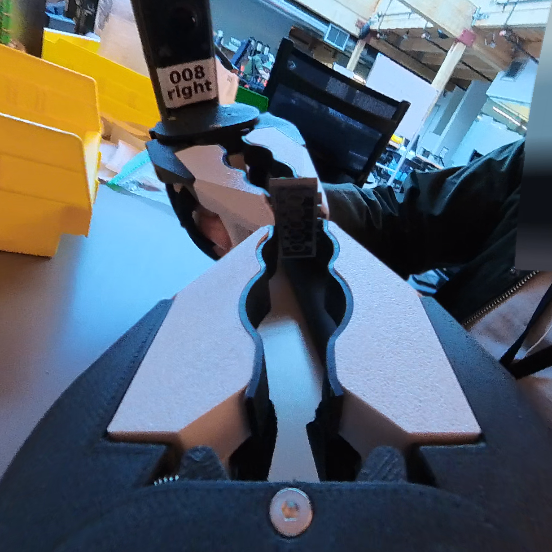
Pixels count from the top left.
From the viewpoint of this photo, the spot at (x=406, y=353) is eight centimetres away.
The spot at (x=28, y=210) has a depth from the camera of twenty-six centimetres.
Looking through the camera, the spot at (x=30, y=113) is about thirty-nine centimetres away.
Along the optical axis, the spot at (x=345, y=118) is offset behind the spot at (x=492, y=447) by one hundred seven centimetres.
